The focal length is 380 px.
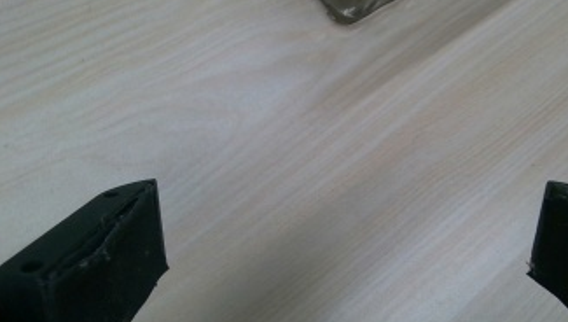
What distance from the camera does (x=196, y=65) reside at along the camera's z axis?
0.185 m

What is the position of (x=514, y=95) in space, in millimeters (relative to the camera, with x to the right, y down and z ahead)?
(125, -36, 197)

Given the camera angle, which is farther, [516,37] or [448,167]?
[516,37]

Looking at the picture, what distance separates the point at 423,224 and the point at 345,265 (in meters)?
0.042

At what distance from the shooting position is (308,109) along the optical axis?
7.18 inches

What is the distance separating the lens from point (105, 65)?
18.1cm

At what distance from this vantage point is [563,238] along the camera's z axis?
7.6 centimetres

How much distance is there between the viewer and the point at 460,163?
0.181 meters

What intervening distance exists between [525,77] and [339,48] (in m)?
0.106

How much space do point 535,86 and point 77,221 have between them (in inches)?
8.85

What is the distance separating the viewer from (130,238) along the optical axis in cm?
7.7

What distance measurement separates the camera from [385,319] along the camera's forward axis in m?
0.155

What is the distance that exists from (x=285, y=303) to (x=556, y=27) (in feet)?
0.729

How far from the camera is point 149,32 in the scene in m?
0.188

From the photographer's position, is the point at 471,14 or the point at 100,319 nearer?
the point at 100,319

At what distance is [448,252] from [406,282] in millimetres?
25

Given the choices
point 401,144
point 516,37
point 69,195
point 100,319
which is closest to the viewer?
point 100,319

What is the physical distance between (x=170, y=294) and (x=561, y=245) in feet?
0.435

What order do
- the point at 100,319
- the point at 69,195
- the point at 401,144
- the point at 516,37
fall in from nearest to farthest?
the point at 100,319 < the point at 69,195 < the point at 401,144 < the point at 516,37

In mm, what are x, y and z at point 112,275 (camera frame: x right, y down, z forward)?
(-32, 21, 72)

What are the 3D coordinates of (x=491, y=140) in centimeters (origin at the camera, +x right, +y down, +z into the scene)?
(10.7, -1.0, 18.6)

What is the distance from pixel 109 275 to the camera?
0.071 metres

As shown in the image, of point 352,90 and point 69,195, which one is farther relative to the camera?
point 352,90
